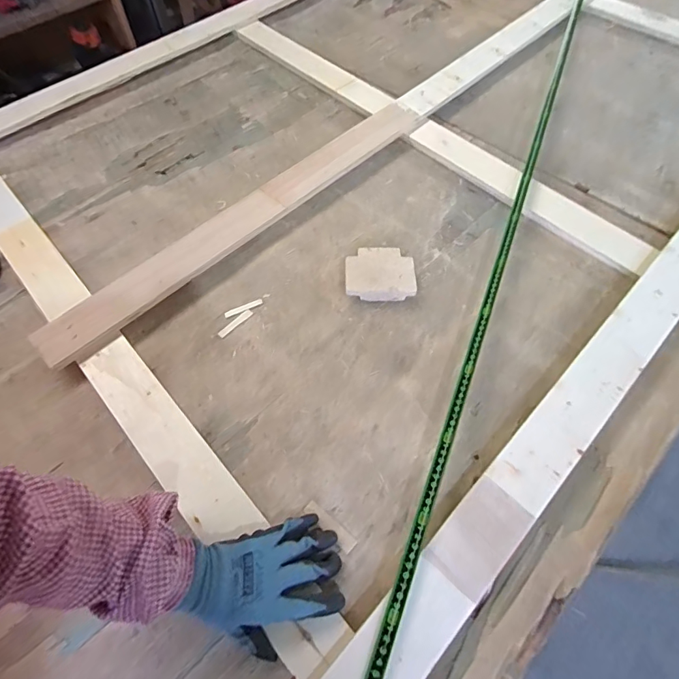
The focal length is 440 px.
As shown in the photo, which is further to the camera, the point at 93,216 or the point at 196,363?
the point at 93,216

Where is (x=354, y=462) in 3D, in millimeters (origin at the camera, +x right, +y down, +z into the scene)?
(18, 155, 562)

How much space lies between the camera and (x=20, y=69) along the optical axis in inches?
58.81

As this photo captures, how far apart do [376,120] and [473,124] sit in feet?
0.693

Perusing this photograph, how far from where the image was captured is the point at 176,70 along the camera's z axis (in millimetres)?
997

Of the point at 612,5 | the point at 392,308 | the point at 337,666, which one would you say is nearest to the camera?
the point at 337,666

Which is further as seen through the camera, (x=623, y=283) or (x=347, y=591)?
(x=623, y=283)

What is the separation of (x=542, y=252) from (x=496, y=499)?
1.378 feet

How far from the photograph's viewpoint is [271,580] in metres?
0.460

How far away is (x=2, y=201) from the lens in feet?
2.488

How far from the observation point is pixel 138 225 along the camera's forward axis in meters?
0.757

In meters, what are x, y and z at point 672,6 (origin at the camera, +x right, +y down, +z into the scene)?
(0.848, -0.852, 1.147)

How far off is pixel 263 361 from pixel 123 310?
0.719ft

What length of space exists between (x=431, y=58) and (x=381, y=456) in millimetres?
912

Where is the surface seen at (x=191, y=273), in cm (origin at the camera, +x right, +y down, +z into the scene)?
(-23.0, -10.2, 67.4)

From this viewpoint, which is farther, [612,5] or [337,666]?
[612,5]

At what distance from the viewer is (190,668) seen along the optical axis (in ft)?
1.511

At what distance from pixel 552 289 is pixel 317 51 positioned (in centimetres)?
80.4

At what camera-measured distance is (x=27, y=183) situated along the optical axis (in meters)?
0.793

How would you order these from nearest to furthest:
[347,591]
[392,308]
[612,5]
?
1. [347,591]
2. [392,308]
3. [612,5]

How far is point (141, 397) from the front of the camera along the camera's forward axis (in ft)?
1.907

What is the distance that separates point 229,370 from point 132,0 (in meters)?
1.974

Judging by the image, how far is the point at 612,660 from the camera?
1.003 m
